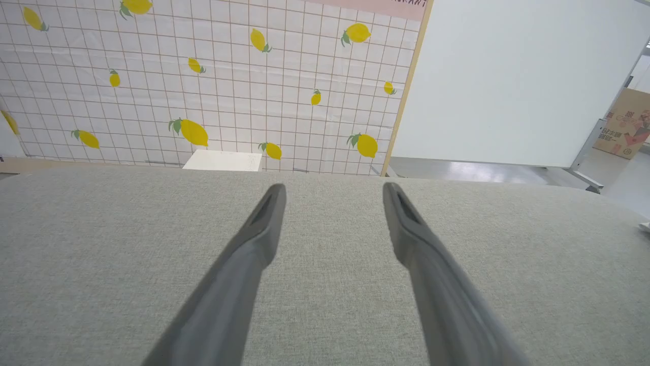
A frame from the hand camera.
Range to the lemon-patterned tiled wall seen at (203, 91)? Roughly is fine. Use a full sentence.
From the lens, the lemon-patterned tiled wall seen at (203, 91) is about 76cm away.
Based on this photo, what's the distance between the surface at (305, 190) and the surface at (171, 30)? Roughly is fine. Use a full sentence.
Going straight from the surface at (305, 190) to the surface at (171, 30) covers 65cm.
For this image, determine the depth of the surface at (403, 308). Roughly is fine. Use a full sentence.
Relative to the camera, the surface at (403, 308) sits at a depth of 21cm.
